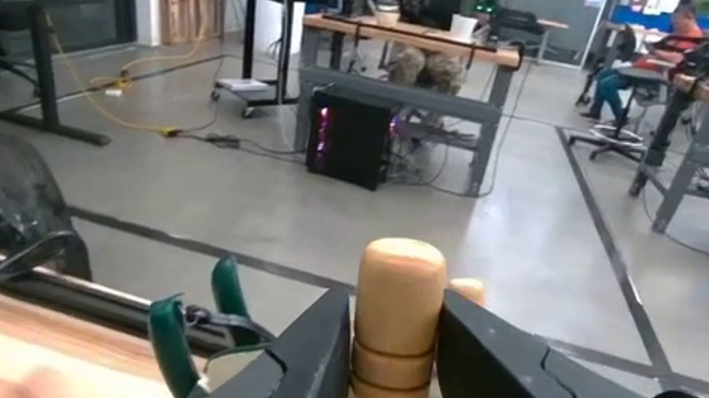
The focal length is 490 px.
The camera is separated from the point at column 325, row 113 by 2649mm.
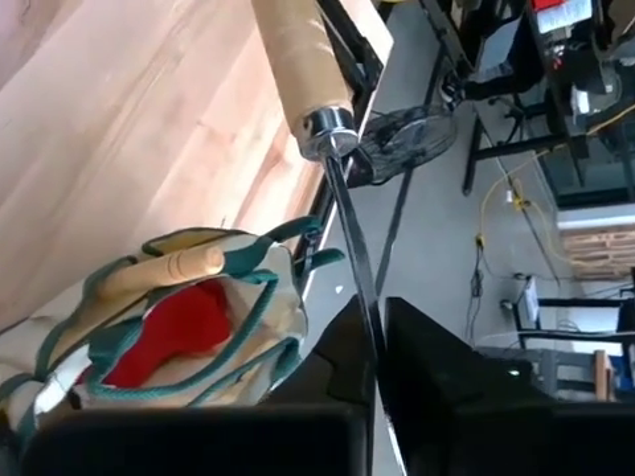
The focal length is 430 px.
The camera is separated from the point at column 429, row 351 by 72mm.
